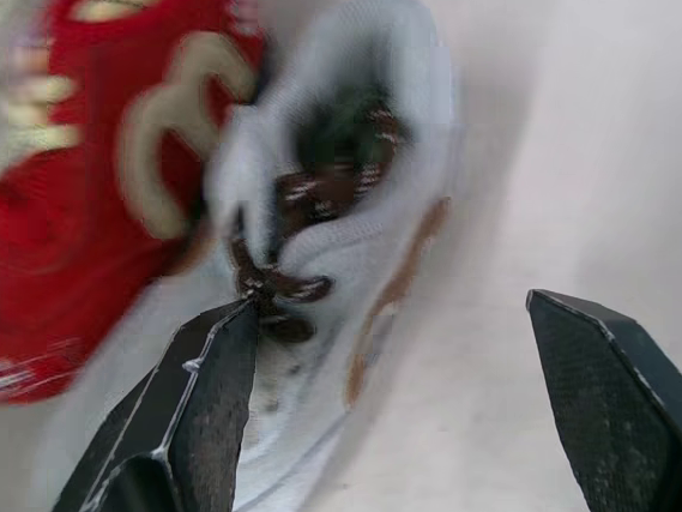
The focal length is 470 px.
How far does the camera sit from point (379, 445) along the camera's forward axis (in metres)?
0.113

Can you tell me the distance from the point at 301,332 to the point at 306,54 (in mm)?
65

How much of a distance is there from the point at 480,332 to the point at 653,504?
2.24 inches

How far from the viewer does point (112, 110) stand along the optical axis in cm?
11.9

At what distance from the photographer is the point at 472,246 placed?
122 millimetres

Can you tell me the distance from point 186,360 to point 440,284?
0.231ft

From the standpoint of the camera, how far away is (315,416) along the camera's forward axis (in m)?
0.108

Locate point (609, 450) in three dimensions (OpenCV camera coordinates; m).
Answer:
(0.041, 0.030, 0.070)

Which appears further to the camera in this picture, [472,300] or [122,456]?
[472,300]

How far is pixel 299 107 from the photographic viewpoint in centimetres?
11.1

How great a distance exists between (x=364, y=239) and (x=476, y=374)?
46 millimetres

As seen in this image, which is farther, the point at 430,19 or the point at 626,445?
the point at 430,19

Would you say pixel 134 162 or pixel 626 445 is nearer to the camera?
pixel 626 445

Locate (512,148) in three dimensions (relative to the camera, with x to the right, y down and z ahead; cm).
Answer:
(4.7, -3.0, 12.7)

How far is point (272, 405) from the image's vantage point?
0.345 ft

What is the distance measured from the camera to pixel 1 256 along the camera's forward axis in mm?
118

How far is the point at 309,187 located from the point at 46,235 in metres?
0.071

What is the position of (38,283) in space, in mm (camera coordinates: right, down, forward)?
(-78, 7, 122)

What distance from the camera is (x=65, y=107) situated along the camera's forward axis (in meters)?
0.113

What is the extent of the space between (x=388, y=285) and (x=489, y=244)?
0.118 feet

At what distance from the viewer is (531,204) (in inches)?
4.84
